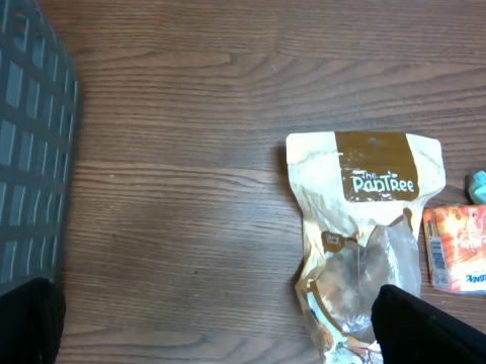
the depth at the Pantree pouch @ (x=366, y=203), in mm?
283 mm

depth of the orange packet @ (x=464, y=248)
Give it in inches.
12 in

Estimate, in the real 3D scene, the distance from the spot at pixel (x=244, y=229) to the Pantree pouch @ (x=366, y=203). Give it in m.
0.11 m

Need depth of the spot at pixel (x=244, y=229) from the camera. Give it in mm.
325 mm

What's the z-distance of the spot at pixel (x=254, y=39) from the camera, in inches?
14 in

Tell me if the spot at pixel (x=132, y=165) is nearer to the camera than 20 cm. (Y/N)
N

